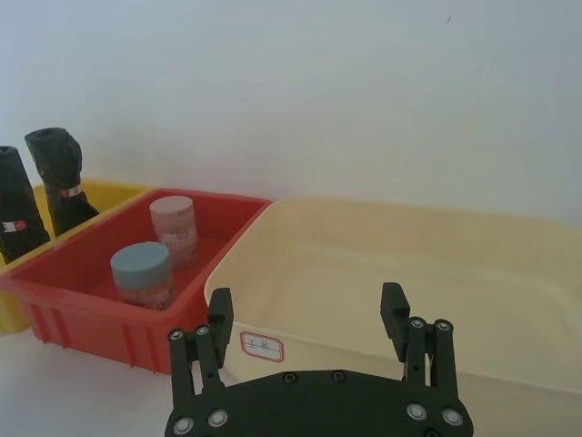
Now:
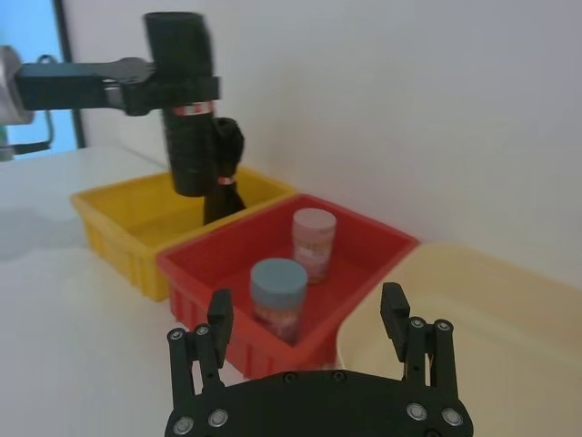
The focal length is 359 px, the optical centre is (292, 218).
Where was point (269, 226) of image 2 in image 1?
[129, 225]
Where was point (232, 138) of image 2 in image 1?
[63, 147]
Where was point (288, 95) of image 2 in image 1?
[117, 95]
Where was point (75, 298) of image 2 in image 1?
out of view
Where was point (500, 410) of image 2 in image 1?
[359, 312]
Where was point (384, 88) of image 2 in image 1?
[204, 73]
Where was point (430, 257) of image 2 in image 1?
[282, 212]
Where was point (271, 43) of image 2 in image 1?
[83, 46]
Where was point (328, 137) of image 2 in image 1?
[167, 129]
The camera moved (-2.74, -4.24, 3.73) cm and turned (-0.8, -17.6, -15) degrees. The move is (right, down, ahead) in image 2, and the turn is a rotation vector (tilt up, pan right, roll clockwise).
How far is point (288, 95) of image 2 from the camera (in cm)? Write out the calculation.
Match in image 1: (117, 95)
Lens distortion: small
With the camera's turn undone = (117, 95) rotated by (0.8, 17.6, 15) degrees = (272, 75)
Disparity in y = 75 - 95 = -20 px
Pixels from centre = 75 - 218 = -143 px
Depth = (focal length * move down - pixels from centre * move ahead) / disparity = (359 * (-4.24) - (-143) * 3.73) / (-20) = (-1522.16 - (-533.39)) / (-20) = -988.77 / (-20) = 49.4 cm
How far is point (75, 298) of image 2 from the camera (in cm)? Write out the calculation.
Match in image 1: out of view, so can't triangulate
Depth ~ 37.7 cm
